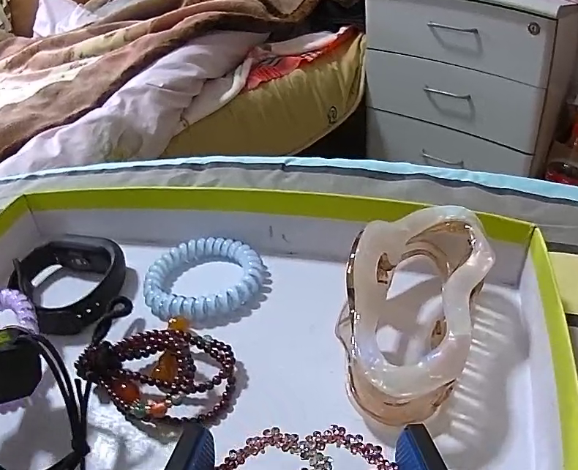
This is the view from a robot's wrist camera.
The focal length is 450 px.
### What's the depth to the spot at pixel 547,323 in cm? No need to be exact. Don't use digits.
fourteen centimetres

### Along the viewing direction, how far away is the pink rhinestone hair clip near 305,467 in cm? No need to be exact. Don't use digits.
twelve centimetres

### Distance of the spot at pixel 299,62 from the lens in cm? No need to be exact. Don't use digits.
eighty-seven centimetres

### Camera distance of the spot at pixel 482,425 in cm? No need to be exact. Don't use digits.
thirteen centimetres

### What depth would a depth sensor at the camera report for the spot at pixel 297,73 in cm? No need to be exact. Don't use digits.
eighty-six centimetres

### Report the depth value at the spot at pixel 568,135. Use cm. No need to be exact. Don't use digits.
eighty-eight centimetres

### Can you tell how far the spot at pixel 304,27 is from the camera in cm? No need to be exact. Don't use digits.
ninety-five centimetres

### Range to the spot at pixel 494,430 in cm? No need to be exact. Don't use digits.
thirteen centimetres

